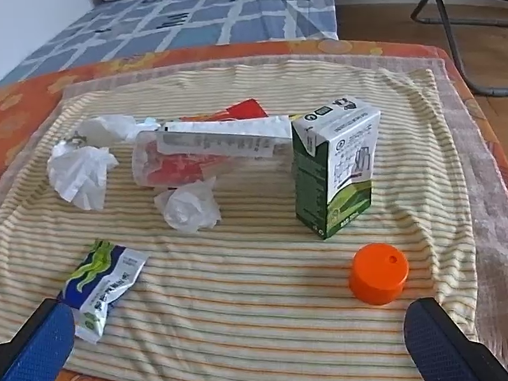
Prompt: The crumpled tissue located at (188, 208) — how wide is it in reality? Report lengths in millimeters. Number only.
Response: 51

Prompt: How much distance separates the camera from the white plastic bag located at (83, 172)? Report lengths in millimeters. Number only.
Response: 379

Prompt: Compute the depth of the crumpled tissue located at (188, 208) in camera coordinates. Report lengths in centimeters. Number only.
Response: 34.6

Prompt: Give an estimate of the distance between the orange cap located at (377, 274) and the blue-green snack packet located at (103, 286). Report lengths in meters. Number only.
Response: 0.224

